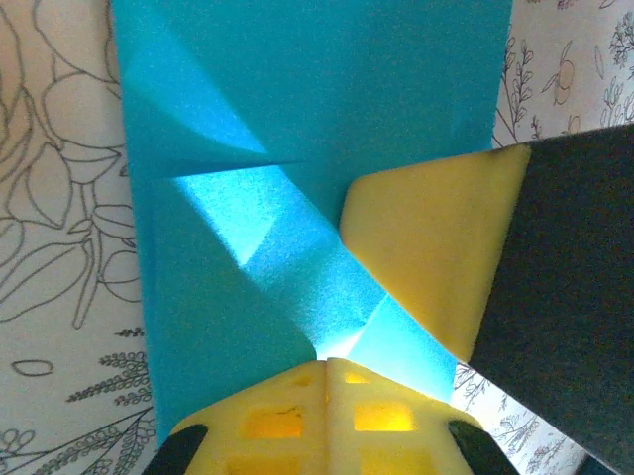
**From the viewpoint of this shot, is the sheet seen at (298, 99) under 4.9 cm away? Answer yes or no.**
No.

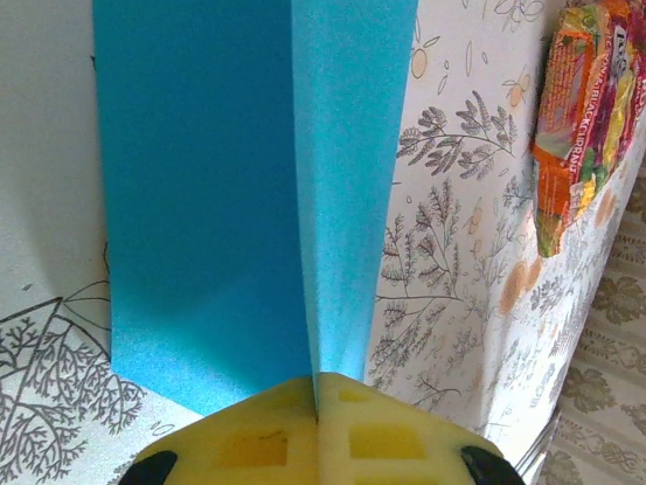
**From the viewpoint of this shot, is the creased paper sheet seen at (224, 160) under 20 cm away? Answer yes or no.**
Yes.

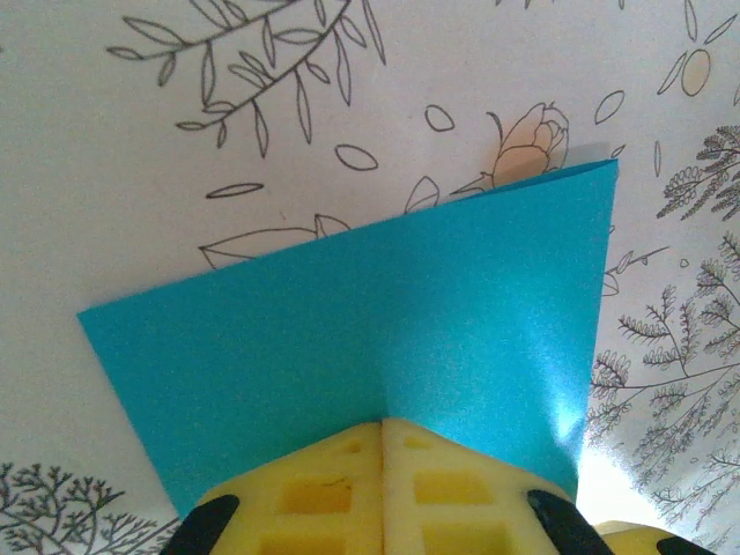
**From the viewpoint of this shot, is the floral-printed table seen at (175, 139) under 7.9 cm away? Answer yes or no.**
Yes.

